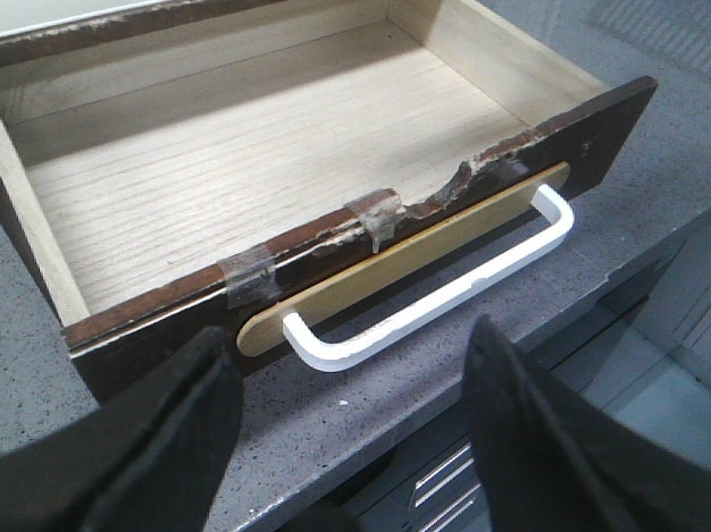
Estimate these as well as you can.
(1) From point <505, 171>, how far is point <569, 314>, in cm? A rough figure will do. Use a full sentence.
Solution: The distance separating point <505, 171> and point <569, 314> is roughly 22 cm.
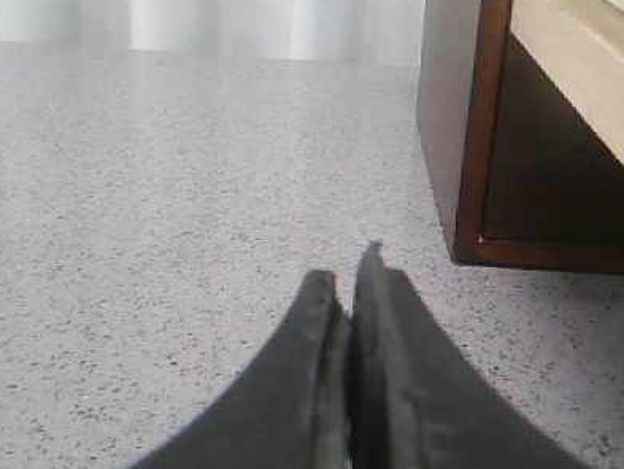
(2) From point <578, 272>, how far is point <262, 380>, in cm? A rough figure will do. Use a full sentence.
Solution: The distance separating point <578, 272> and point <262, 380> is roughly 31 cm.
